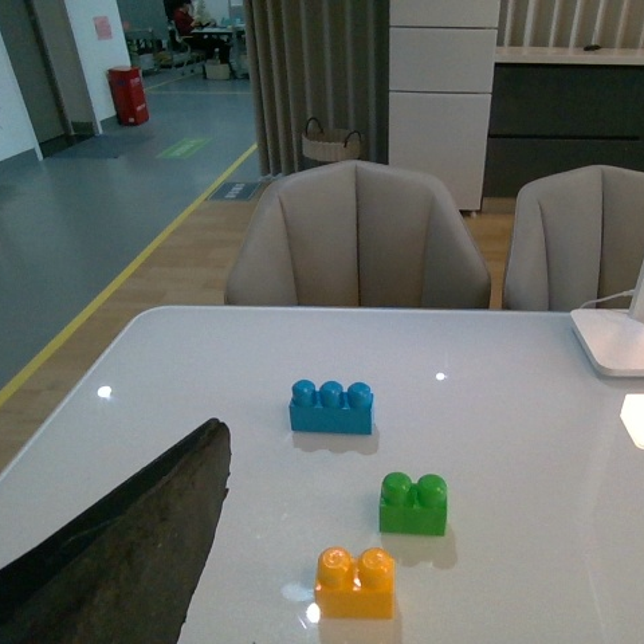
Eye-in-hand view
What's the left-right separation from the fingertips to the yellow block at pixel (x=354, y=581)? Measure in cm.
Around 4 cm left.

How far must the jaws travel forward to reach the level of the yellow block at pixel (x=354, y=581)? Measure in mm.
Approximately 187 mm.

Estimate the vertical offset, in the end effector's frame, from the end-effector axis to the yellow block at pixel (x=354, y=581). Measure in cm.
Move 31 cm down.

